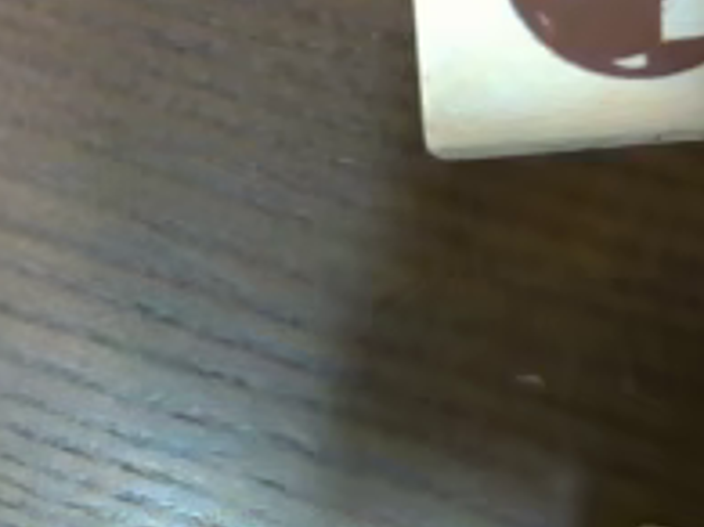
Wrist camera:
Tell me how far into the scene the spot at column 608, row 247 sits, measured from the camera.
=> 12.1cm
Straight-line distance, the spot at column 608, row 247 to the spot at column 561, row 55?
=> 3.5cm
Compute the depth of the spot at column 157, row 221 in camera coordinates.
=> 12.6cm
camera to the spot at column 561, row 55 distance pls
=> 9.1cm
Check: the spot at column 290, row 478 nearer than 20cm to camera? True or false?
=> True
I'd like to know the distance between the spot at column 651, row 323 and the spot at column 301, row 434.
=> 3.8cm
